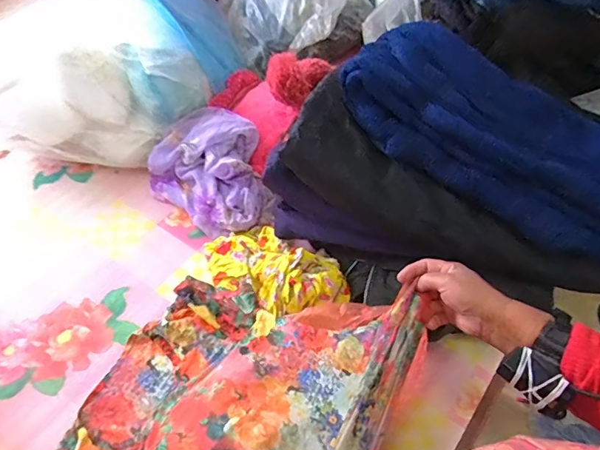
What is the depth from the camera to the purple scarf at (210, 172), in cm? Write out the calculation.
Edges: (210, 107), (210, 238)
Physical size parallel to the image plane ≈ 26.0 cm
Size in pixels = 238 - 107 = 131 px
Focal length ≈ 440 px
Distance = focal length * physical size / size in pixels = 440 * 26.0 / 131 = 87.3 cm
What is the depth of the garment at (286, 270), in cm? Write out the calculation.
Edges: (218, 237), (347, 302)
Physical size parallel to the image plane ≈ 25.8 cm
Size in pixels = sqrt((347 - 218)^2 + (302 - 237)^2) = 144 px
Distance = focal length * physical size / size in pixels = 440 * 25.8 / 144 = 78.8 cm
